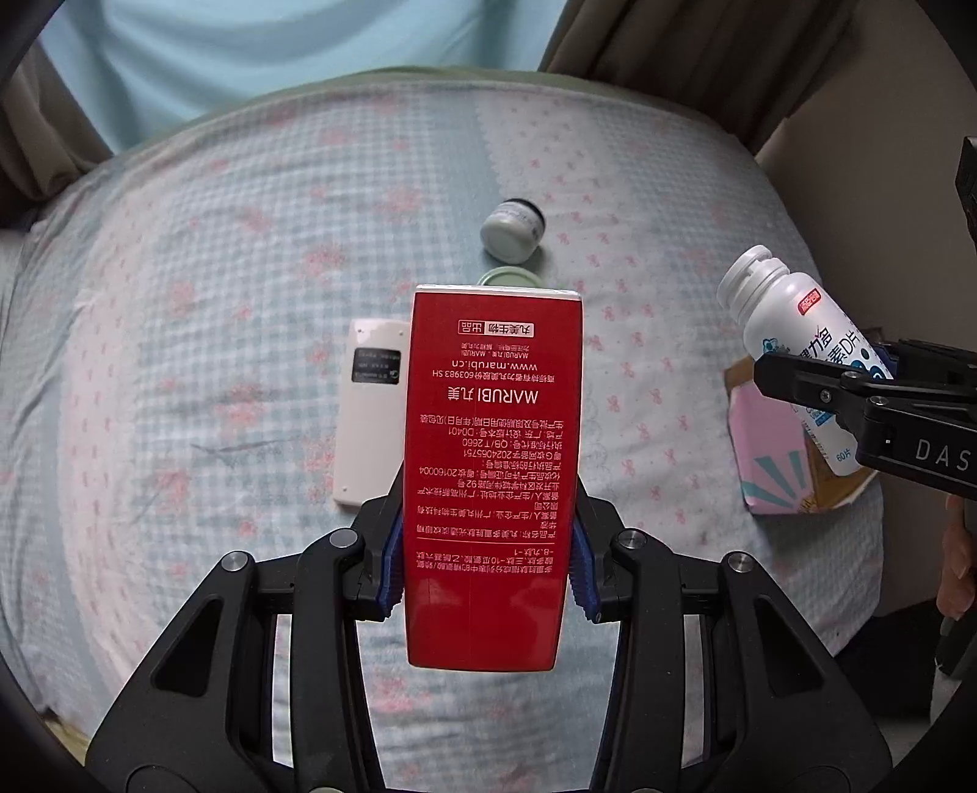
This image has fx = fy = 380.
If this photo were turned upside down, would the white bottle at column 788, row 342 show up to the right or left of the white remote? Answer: left
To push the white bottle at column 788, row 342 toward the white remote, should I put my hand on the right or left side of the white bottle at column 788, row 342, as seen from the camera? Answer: right
